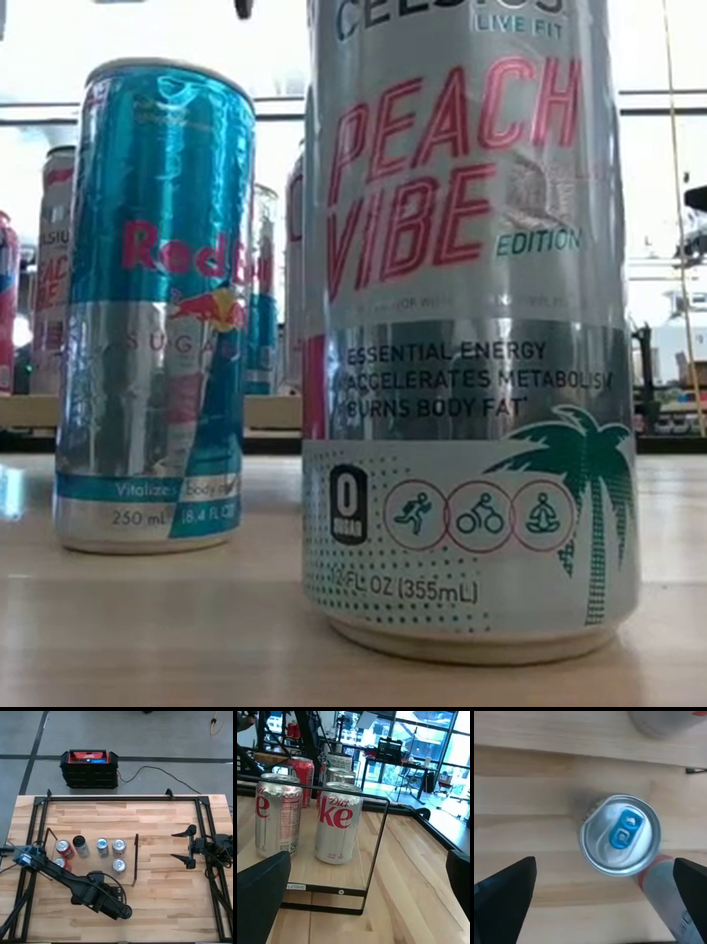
1. Measured only along the gripper's pointing direction, how far away from the fingertips is the Red Bull can at 620,834?
(1) 5.3 cm
(2) 2.5 cm
(3) 11.0 cm
2
2. Within 3.3 cm, is the end effector aimed at the Red Bull can at 620,834?
(1) Yes
(2) No
1
